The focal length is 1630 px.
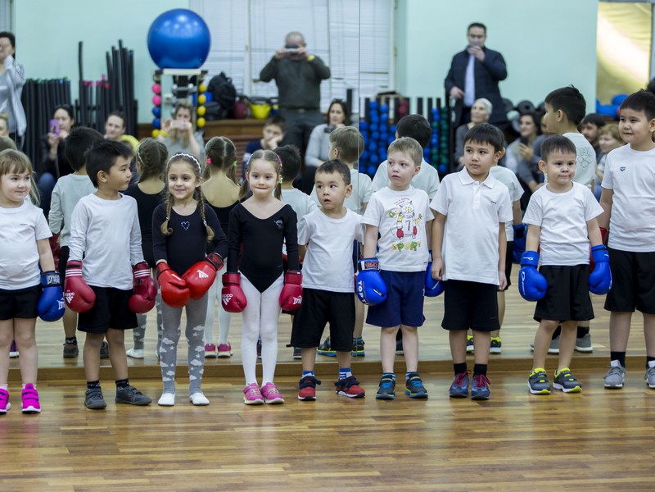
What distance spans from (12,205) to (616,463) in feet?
8.89

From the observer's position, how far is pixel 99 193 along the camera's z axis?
22.9ft

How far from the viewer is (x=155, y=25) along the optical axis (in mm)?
15276

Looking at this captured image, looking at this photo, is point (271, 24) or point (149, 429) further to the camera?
point (271, 24)

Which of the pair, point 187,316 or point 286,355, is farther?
point 286,355

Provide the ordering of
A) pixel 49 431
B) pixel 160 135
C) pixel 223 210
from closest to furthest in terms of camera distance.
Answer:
pixel 49 431, pixel 223 210, pixel 160 135

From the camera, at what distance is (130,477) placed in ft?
17.6

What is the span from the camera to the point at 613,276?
7.64 metres

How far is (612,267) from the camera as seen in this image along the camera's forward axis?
300 inches

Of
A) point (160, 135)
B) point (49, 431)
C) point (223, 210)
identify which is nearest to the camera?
point (49, 431)

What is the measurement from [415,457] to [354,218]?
5.78 ft

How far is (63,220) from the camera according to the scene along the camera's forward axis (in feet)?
26.0

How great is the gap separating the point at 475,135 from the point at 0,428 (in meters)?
2.43

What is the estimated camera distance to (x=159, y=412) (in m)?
6.74

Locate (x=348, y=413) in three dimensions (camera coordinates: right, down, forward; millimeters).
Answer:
(87, 697, 6762)

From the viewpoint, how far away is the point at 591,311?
7409 millimetres

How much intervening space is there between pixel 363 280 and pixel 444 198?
0.56 meters

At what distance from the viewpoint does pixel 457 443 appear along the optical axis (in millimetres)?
6091

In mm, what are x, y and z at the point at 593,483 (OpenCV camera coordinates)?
(876, 782, 5360)

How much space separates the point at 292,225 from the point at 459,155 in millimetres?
8189

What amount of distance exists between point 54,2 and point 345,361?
17.0 feet

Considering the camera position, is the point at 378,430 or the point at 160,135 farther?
the point at 160,135

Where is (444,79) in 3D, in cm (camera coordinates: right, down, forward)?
(119, -169, 1644)
